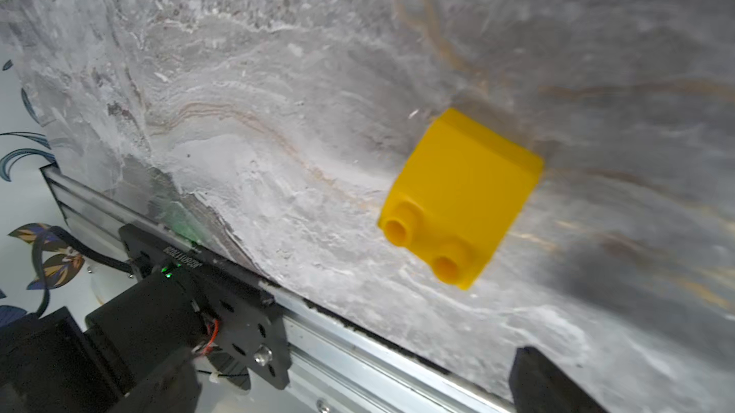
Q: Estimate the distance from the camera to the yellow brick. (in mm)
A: approx. 92 millimeters
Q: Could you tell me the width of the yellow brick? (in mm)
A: approx. 31 millimeters
